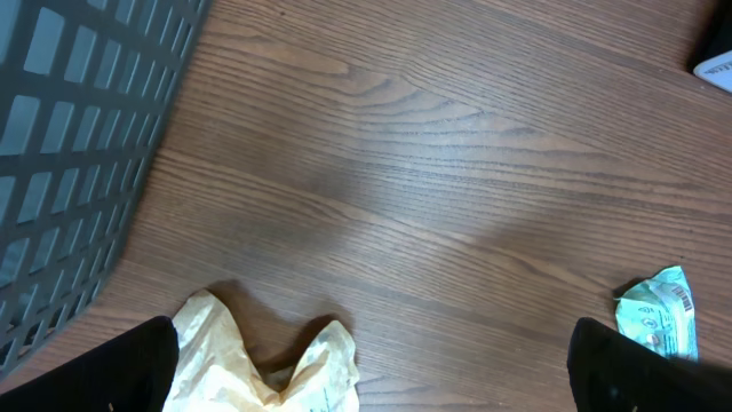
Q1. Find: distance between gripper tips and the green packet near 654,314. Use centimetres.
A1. 41.7 centimetres

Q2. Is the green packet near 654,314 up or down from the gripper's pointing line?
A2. Down

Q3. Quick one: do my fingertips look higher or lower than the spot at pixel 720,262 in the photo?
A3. Lower

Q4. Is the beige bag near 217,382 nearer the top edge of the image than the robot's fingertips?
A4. No

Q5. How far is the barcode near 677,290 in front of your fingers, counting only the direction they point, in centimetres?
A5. 23.6 centimetres

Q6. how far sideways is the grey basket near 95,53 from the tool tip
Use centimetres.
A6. Left 13.6 centimetres

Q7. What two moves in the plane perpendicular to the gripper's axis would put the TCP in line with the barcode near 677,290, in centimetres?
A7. Right 32.1 centimetres and down 17.4 centimetres

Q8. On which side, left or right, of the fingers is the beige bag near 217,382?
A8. Left

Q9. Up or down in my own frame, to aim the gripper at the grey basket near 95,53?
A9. Up

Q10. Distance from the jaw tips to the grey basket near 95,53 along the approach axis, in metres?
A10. 0.128 metres

